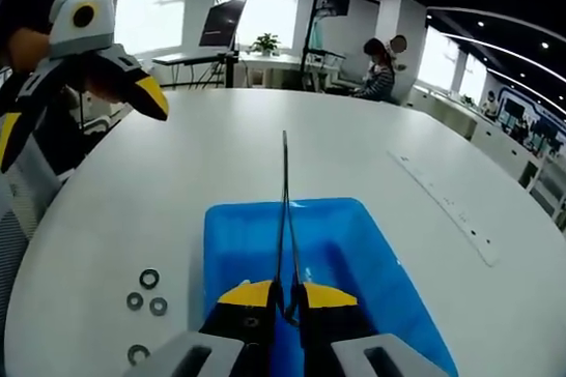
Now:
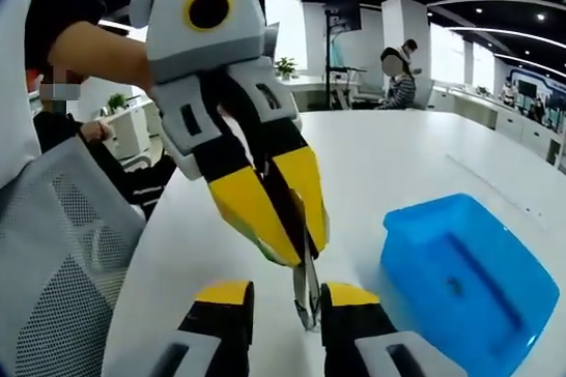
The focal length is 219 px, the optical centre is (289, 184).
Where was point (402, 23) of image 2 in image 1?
[397, 19]
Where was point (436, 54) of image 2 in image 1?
[427, 56]
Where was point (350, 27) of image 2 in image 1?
[336, 12]
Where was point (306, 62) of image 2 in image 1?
[291, 41]
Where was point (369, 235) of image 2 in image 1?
hidden
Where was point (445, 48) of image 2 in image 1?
[438, 52]
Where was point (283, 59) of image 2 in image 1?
[266, 35]
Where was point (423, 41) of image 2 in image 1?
[416, 41]
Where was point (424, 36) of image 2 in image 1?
[418, 37]
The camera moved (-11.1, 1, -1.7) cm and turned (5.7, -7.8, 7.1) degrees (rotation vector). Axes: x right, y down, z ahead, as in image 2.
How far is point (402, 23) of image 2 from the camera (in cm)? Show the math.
In image 1: (397, 19)
Lens distortion: too large to triangulate
Depth ≈ 278.0 cm
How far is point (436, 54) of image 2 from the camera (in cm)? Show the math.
In image 1: (427, 56)
Lens distortion: too large to triangulate
Depth ≈ 356.4 cm
